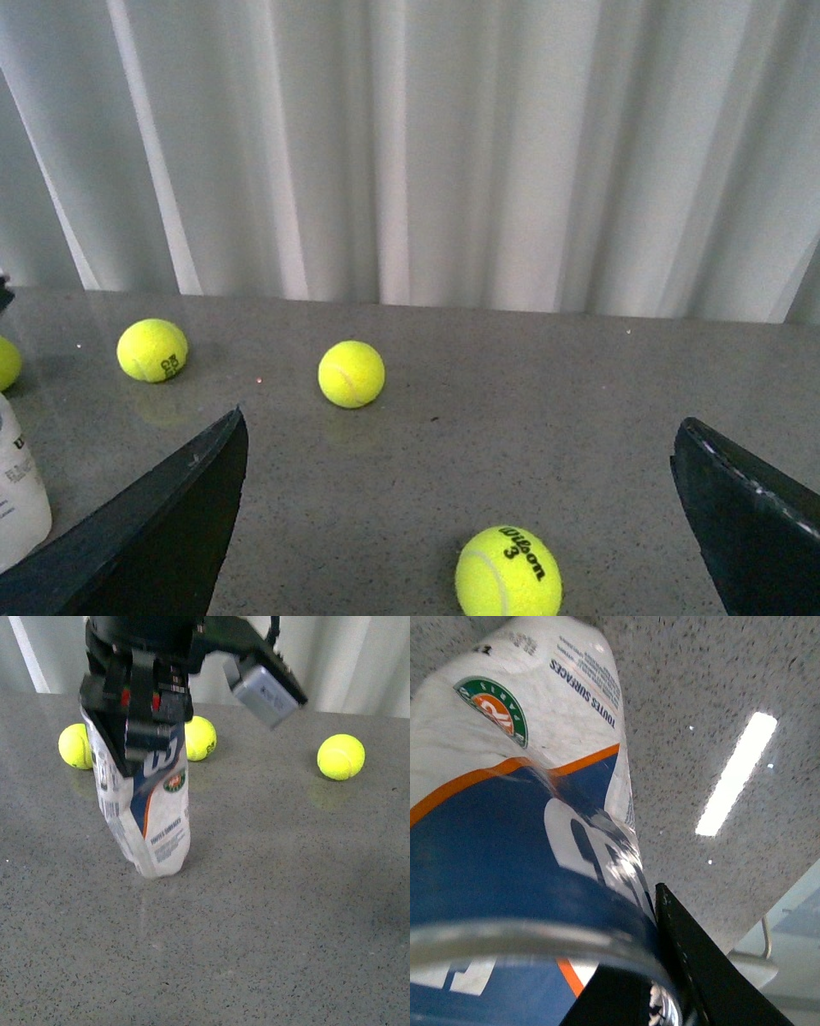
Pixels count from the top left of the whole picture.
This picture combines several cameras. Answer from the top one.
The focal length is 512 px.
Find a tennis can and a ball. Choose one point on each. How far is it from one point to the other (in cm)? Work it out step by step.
Tennis can: pixel (20, 493), depth ≈ 35.8 cm
Ball: pixel (509, 574), depth ≈ 30.0 cm
Difference across the image ≈ 33.6 cm
Depth difference = 35.8 - 30.0 = 5.8 cm
Distance = sqrt(difference across the image^2 + depth difference^2) = sqrt(33.6^2 + 5.8^2) = 34.1 cm
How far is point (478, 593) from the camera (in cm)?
30.5
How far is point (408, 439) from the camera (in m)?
0.486
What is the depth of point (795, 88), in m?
0.561
